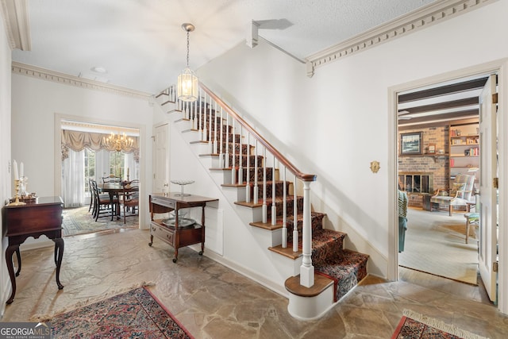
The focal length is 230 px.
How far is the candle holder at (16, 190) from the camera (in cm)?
234.4
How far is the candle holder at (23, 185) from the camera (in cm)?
258.2
